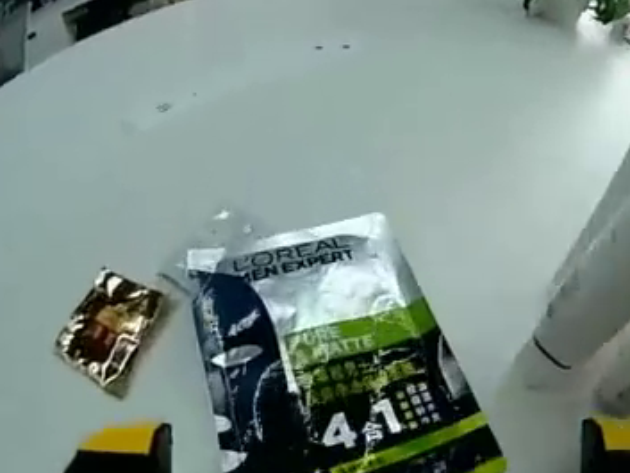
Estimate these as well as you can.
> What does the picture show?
A L'Oreal Men Expert packet and a little shiny gold wrapper lie on a pale surface, with the gripper's yellow and black tips at the bottom edge.
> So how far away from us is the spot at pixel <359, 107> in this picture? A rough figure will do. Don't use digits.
Thirteen inches
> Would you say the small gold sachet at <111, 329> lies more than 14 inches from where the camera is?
No
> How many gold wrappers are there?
Just one.
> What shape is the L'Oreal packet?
It is flat and roughly rectangular.
